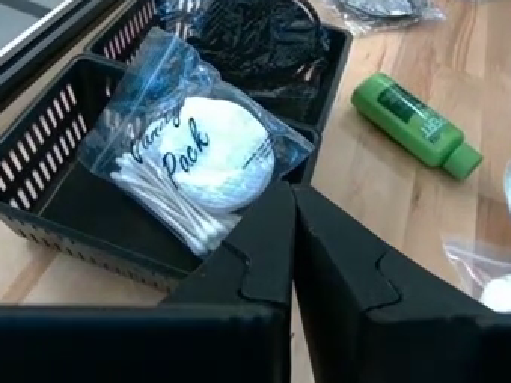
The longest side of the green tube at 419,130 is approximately 3.9 inches.
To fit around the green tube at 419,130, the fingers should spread 1.3 inches.
